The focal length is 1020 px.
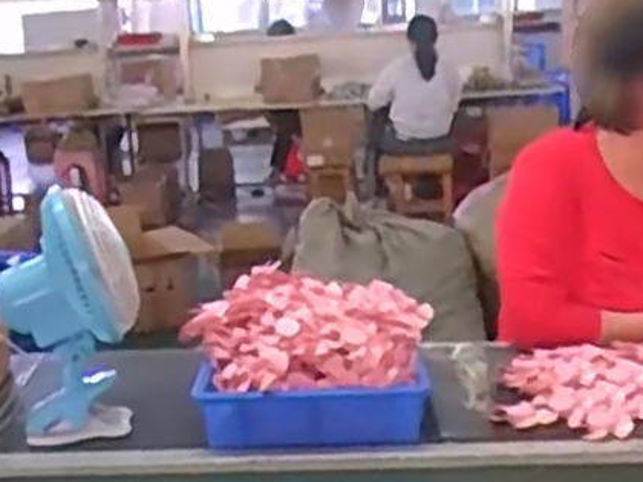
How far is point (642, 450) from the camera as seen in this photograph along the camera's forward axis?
1.195m

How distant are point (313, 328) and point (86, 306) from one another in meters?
0.304

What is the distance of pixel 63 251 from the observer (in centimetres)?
131.2

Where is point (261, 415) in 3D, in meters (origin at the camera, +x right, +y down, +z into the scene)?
(-0.075, 0.215, 1.253)

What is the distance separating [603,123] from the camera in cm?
157.3

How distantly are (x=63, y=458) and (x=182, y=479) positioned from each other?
16.5 centimetres

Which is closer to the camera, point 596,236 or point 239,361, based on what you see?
point 239,361

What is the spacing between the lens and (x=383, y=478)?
1.252 metres

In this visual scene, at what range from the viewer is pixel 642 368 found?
4.555 feet

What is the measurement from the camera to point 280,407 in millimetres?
1261

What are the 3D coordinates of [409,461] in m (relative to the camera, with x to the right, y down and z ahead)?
(0.106, 0.268, 1.252)

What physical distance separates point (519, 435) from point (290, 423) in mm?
283

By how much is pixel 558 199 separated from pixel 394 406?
1.731ft

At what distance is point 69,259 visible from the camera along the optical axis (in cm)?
130.3

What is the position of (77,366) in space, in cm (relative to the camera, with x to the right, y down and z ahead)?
(-32.2, 16.6, 132.8)

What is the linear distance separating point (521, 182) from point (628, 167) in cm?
16.1

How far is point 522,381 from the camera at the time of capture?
1.410m

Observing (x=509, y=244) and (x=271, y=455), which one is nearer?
(x=271, y=455)

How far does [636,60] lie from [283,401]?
0.693 metres

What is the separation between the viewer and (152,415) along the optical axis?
1.404 meters
